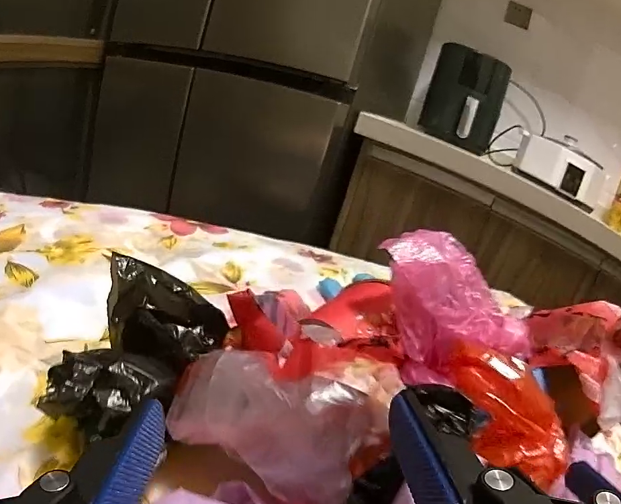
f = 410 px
<question>Is the point at [512, 15] nearer the camera than the point at [566, 431] is? True or false?</question>
<answer>false</answer>
<question>Could you estimate how far the point at [54, 238] is from the camera (inches)?</question>
<answer>11.9 in</answer>
<question>So how far away from us is the point at [538, 342] in this picture (inches)?</question>
<answer>9.8 in</answer>
<question>Checking: how far is the point at [183, 50] from my camera right now (inches)?</question>
<answer>33.5 in</answer>
